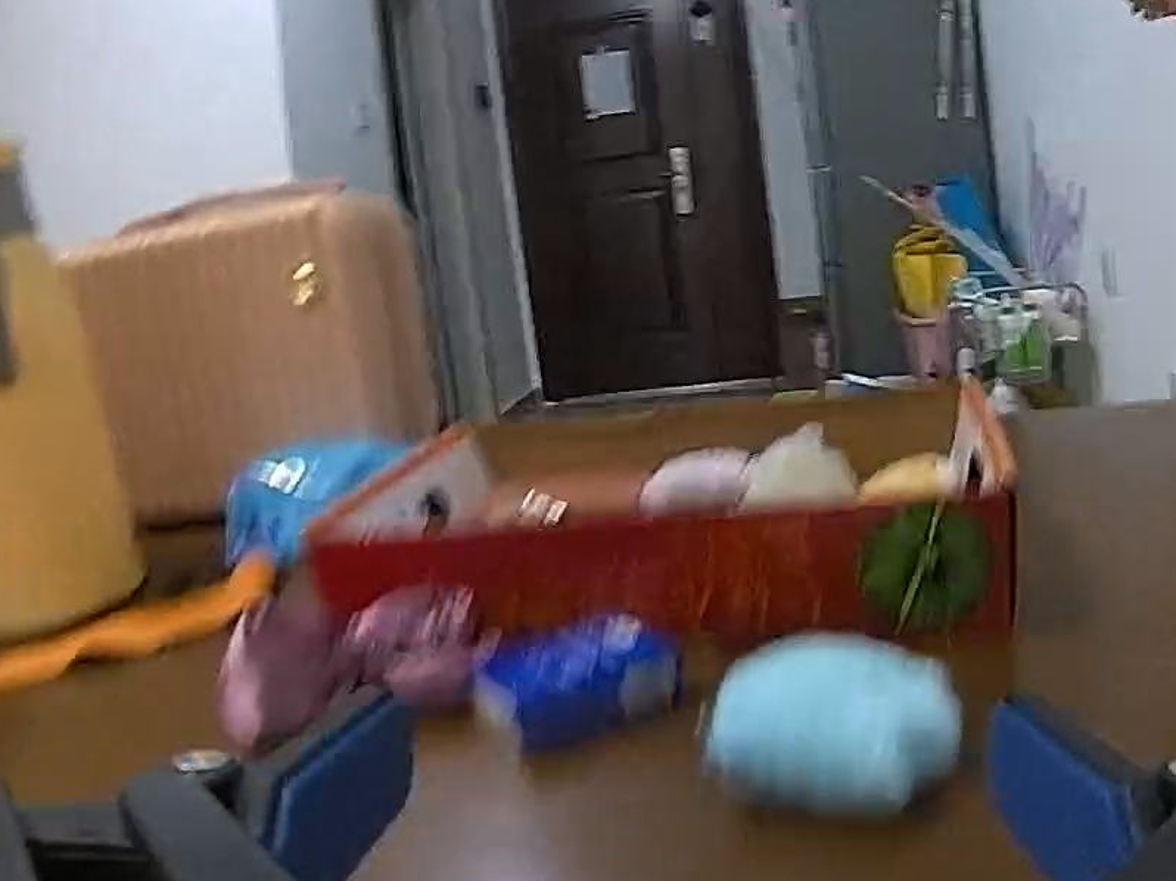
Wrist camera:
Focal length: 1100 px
in the photo, does the light-blue plush have to go down or up to get to the red cardboard box located at [672, 566]?
a) up
b) down

a

Which way does the light-blue plush need to move, left or right, to be horizontally centred in the photo?
a) left
b) right

a

In the robot's view, is the light-blue plush wider than 60 millimetres?
a) Yes
b) No

a

The light-blue plush is the target. Which way does the blue packet have to move in the image to reach it, right or left?
a) right
b) left

a

The red cardboard box located at [672, 566] needs to end up where the blue packet located at [576, 676] is; how far left/right, up/down and forward/back should it go by the camera's axes?
a) right 35 millimetres / up 37 millimetres / back 54 millimetres
b) left 35 millimetres / down 37 millimetres / back 54 millimetres
c) left 35 millimetres / up 37 millimetres / back 54 millimetres
d) right 35 millimetres / down 37 millimetres / back 54 millimetres

b

